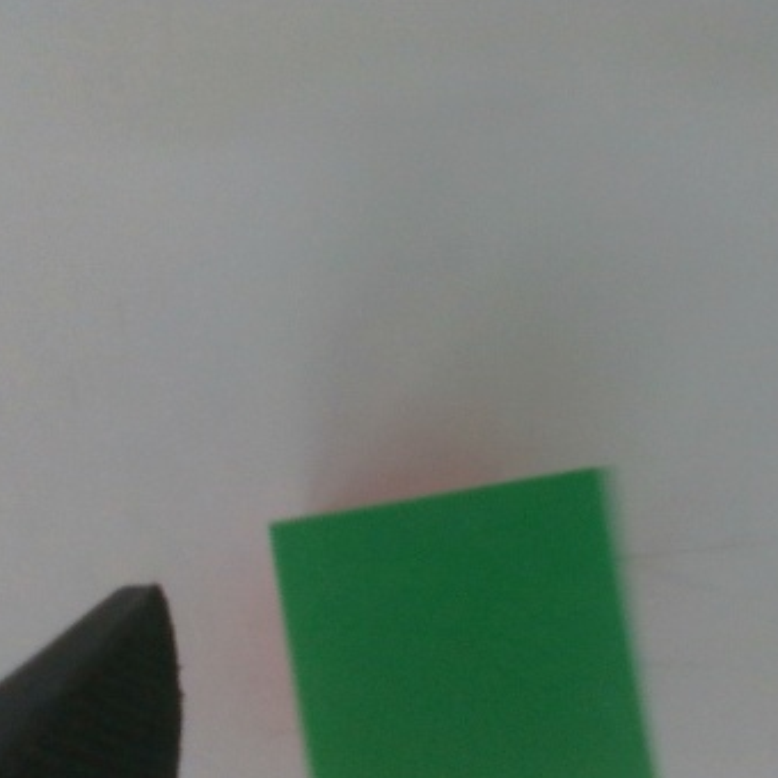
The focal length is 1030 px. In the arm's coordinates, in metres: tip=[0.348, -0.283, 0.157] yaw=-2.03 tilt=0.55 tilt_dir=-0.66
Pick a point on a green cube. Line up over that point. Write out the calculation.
Green cube: pixel (458, 644)
Spot straight below the gripper: (490, 633)
Gap right in the picture ≈ -0.004 m
Gap up in the picture ≈ -0.001 m
Picture right, in the arm's axes = (cos(yaw), sin(yaw)) = (cos(-2.03), sin(-2.03)) = (-0.443, -0.896)
Picture up, in the arm's axes = (-sin(yaw), cos(yaw)) = (0.896, -0.443)
Move = gap right × picture right + gap up × picture up = -0.004 × (-0.443, -0.896) + (-0.001) × (0.896, -0.443) = (0.001, 0.004) m
Goal = tip + move = (0.348, -0.283) + (0.001, 0.004) = (0.349, -0.279) m
Distance to move = √(0.001² + 0.004²) = 0.004 m
Lined up before moving (within 0.02 m)? 0.004 < 0.02, so yes
